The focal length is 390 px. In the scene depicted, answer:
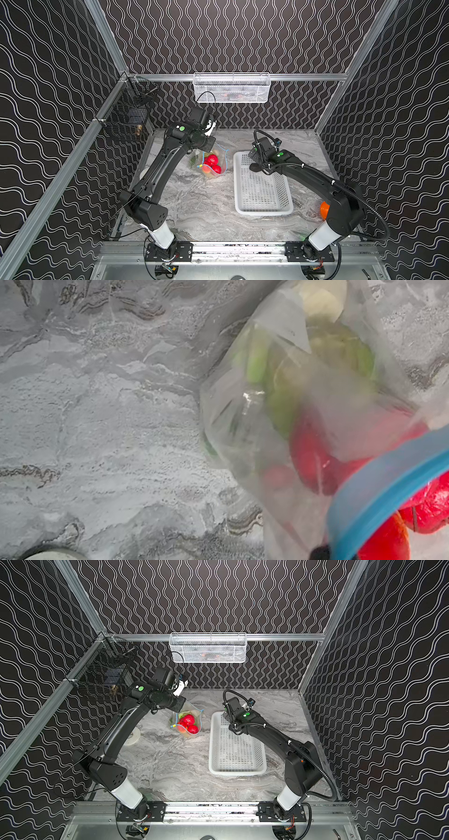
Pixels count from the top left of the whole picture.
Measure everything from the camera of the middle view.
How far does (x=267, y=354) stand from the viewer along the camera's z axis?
0.362 m

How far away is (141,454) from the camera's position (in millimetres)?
448

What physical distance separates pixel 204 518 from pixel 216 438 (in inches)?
2.96

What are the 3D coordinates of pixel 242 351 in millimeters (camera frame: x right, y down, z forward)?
(18, -61, 378)

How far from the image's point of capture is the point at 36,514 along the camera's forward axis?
0.493 metres

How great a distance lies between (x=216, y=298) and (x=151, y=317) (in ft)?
0.241

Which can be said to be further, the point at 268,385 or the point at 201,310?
the point at 201,310

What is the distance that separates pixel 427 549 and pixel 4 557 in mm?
423

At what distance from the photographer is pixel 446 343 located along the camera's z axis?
328 millimetres

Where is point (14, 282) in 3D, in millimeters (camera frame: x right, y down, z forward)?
(-227, -149, 507)

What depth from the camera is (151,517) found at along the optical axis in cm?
44.5

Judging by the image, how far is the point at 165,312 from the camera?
0.438 metres

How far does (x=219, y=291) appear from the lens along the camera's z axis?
415mm

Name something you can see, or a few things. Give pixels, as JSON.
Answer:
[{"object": "zipper", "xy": [443, 446]}, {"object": "zip-top bag", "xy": [250, 396]}]

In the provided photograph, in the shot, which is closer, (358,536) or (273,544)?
(358,536)

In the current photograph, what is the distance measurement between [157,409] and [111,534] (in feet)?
0.402

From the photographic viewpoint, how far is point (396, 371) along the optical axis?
1.139 feet
